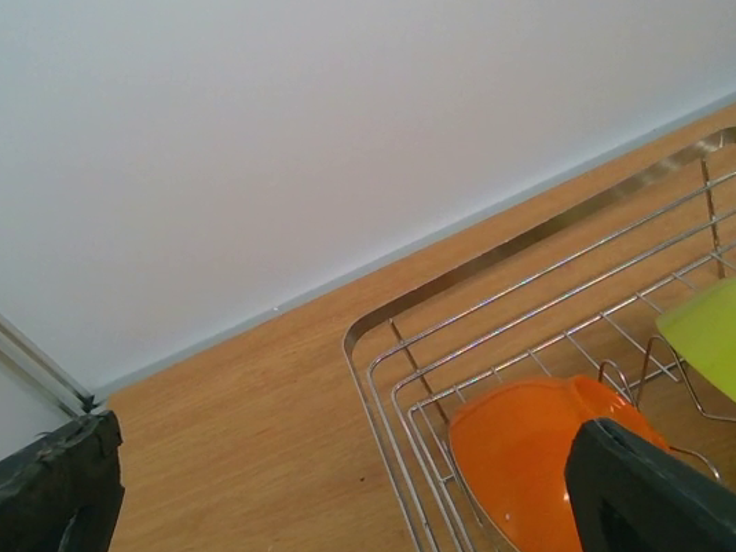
Q1. Does pixel [218, 91] fall at a range of less than 30 cm from the camera? Reply YES or NO.
A1. NO

Q2. In terms of depth, which comes first from the camera: pixel [79, 273] or pixel [348, 474]?
A2. pixel [348, 474]

Q3. Pixel [84, 6] is how far from the camera (centimeters)? Round it. Number only.
A3. 40

